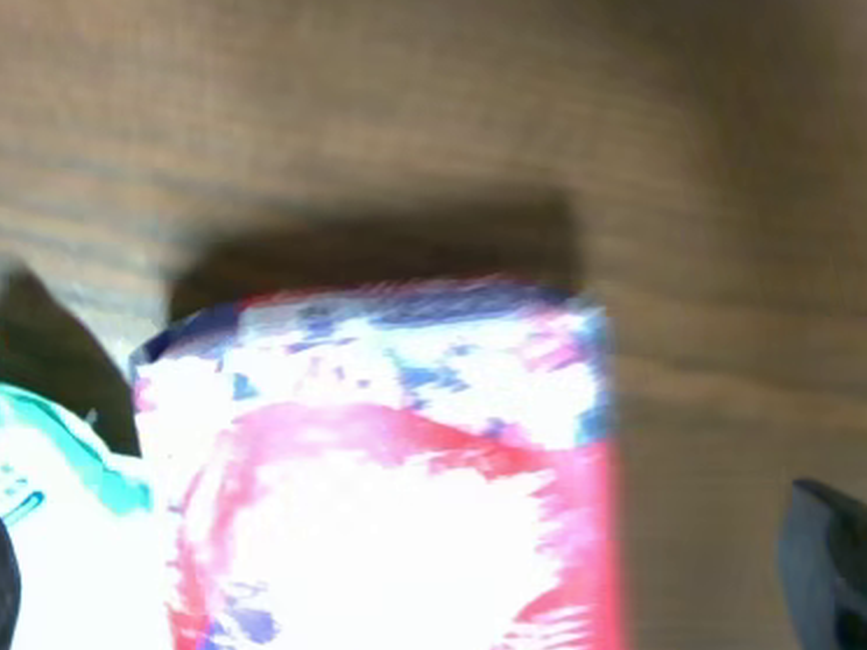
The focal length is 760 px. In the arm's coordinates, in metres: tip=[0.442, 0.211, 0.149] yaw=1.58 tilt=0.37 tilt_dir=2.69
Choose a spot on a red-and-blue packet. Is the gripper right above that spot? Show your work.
Red-and-blue packet: pixel (374, 420)
Spot straight below the gripper: (312, 391)
Error right in the image ~ 0.015 m
Error up in the image ~ -0.008 m
Image right, in the arm's axes = (cos(yaw), sin(yaw)) = (cos(1.58), sin(1.58)) = (-0.009, 1.000)
Image up, in the arm's axes = (-sin(yaw), cos(yaw)) = (-1.000, -0.009)
Move = error right * image right + error up * image up = 0.015 * (-0.009, 1.000) + (-0.008) * (-1.000, -0.009) = (0.008, 0.015) m
Target = tip + move = (0.442, 0.211) + (0.008, 0.015) = (0.450, 0.226) m
Distance to move = sqrt(0.008**2 + 0.015**2) = 0.017 m
Lined up (within 0.02 m)? 0.017 < 0.02, so yes
